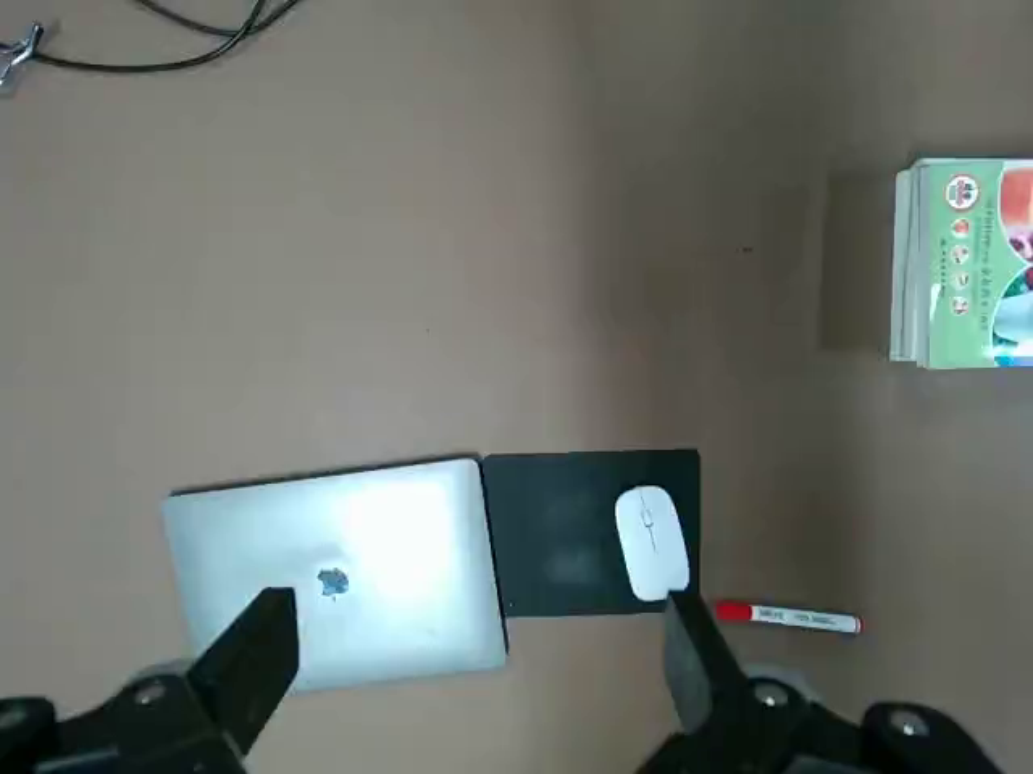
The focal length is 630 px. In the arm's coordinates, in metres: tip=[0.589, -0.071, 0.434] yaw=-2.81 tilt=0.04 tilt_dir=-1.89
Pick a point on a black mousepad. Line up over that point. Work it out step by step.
Black mousepad: at (551, 500)
Where the gripper would land: (507, 404)
Error right in the image ≈ 0.041 m
Error up in the image ≈ -0.091 m
Image right, in the arm's axes = (cos(yaw), sin(yaw)) = (cos(-2.81), sin(-2.81)) = (-0.946, -0.326)
Image up, in the arm's axes = (-sin(yaw), cos(yaw)) = (0.326, -0.946)
Move = error right · image right + error up · image up = 0.041 · (-0.946, -0.326) + (-0.091) · (0.326, -0.946) = (-0.068, 0.073) m
Target = tip + move = (0.589, -0.071) + (-0.068, 0.073) = (0.521, 0.002) m
Length of the move = √((-0.068)² + 0.073²) = 0.100 m
Lined up before moving (within 0.02 m)? 0.100 ≥ 0.02, so no
